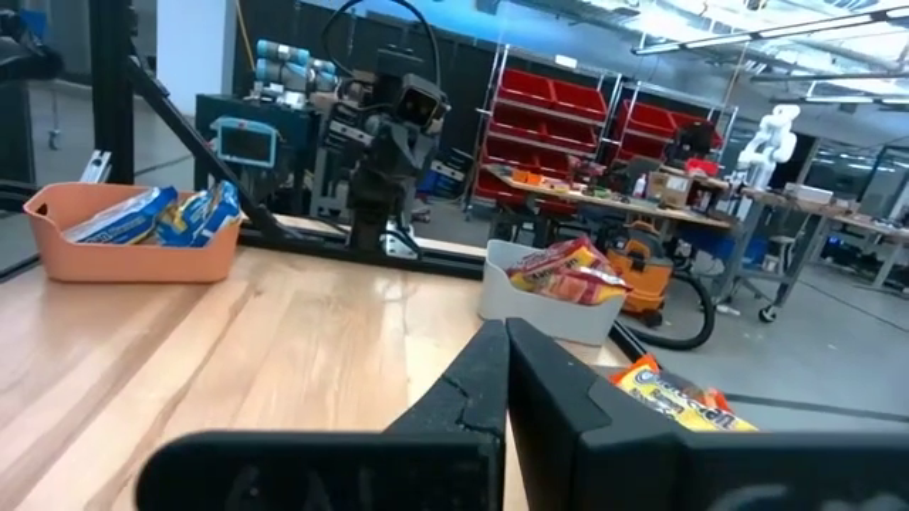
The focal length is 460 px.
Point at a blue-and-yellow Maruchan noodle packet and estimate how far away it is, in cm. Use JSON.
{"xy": [121, 226], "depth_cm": 49.8}
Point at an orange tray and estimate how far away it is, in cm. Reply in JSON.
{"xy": [67, 203], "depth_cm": 53.8}
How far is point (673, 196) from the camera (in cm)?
353.7
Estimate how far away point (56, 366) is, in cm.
37.3
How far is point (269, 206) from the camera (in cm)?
283.6
